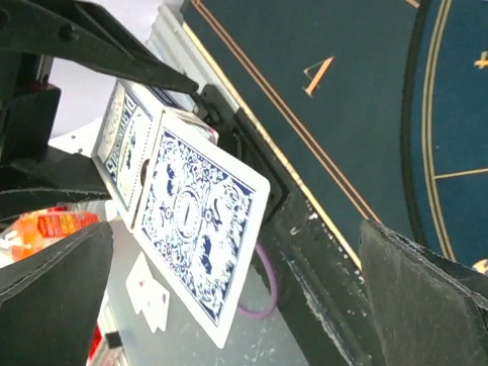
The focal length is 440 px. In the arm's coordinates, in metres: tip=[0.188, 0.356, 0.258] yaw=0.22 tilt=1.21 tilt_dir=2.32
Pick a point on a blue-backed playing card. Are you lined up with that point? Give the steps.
Blue-backed playing card: pixel (200, 215)
Spot straight below the gripper: (237, 253)
Error right in the picture: about -0.023 m
Error up in the picture: about 0.013 m
Picture right, in the arm's axes = (cos(yaw), sin(yaw)) = (cos(0.22), sin(0.22)) = (0.976, 0.218)
Picture up, in the arm's axes = (-sin(yaw), cos(yaw)) = (-0.218, 0.976)
Move = error right * picture right + error up * picture up = -0.023 * (0.976, 0.218) + 0.013 * (-0.218, 0.976) = (-0.025, 0.008) m
New position = tip + move = (0.188, 0.356) + (-0.025, 0.008) = (0.163, 0.364) m
Distance to move = sqrt((-0.025)^2 + 0.008^2) = 0.026 m
Lined up (within 0.02 m)? 0.026 >= 0.02, so no
